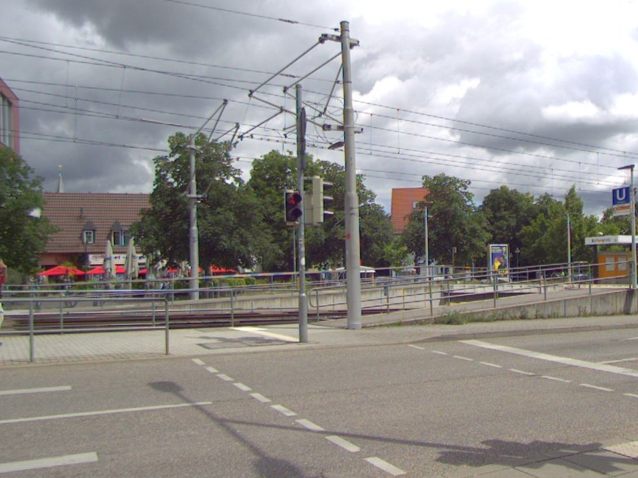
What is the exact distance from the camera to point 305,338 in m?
11.6

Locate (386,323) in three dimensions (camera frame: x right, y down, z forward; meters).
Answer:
(1.60, 1.90, 14.17)

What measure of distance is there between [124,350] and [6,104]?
35045 mm

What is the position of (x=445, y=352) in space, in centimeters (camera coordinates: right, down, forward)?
(217, 186, 1021)

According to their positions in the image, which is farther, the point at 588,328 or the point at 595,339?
the point at 588,328

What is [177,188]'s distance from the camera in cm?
3160

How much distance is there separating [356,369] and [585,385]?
3057mm

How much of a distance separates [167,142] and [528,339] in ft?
84.4

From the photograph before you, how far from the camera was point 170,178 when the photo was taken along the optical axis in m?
32.6

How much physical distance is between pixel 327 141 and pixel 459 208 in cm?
2606

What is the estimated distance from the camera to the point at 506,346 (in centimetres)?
1078

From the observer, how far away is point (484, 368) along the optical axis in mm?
8657

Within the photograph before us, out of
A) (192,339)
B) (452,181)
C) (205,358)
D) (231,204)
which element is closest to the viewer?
(205,358)

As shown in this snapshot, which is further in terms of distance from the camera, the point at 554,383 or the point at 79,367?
the point at 79,367

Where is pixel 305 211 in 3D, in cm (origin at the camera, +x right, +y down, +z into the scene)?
(-23, -52, 1201)

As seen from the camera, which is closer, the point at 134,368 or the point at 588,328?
the point at 134,368

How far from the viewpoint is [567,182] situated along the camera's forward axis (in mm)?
47142

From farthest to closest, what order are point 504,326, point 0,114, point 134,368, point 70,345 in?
1. point 0,114
2. point 504,326
3. point 70,345
4. point 134,368

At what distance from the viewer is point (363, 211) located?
36.2 meters

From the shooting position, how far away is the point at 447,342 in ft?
38.0

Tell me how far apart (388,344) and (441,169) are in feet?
107

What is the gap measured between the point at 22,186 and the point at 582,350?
89.8ft

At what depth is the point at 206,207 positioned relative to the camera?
32.5 meters
